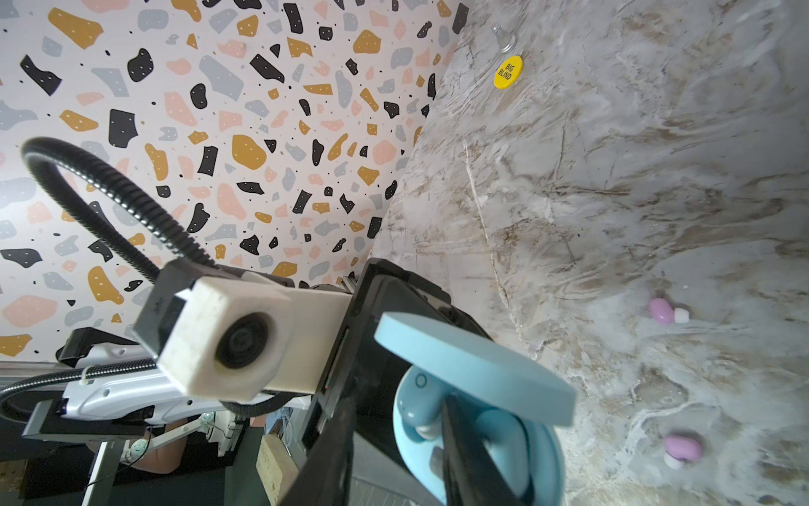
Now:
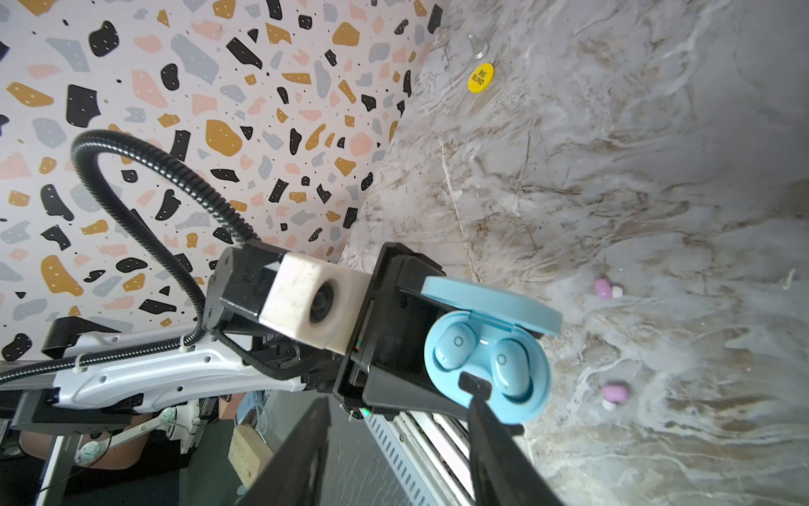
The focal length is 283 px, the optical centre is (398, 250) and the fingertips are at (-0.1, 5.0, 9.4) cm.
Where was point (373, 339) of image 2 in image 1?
[341, 380]
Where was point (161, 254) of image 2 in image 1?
[145, 268]
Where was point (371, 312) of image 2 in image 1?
[344, 344]
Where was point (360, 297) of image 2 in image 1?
[332, 325]
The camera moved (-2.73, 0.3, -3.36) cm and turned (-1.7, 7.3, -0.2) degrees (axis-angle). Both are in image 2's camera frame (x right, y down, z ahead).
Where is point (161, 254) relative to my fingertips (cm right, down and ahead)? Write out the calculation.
In image 1: (145, 268)
Lens distortion: small
Corrected for the turn = (145, 268) rotated by (1.7, -7.3, 0.2) degrees = (72, 260)
Parallax in x = 72 − 161 = -89 px
Pixels from centre = 72 − 398 = -326 px
Depth = (focal length × move right − pixels from centre × move ahead) ÷ parallax = (283 × (-2.73) − (-326) × (-3.36)) ÷ (-89) = (-772.59 − 1095.36) ÷ (-89) = -1867.95 ÷ (-89) = 21.0 cm
Right of the camera = (x − centre x) × depth ÷ focal length = (161 − 398) × 21.0 ÷ 283 = -17.6 cm
Down from the camera = (y − centre y) × depth ÷ focal length = (254 − 250) × 21.0 ÷ 283 = 0.3 cm
From the fingertips = (right, down, depth) − fingertips = (-17.6, 0.3, 21.0) − (-0.1, 5.0, 9.4) = (-17.5, -4.7, 11.6) cm
Between the fingers? no
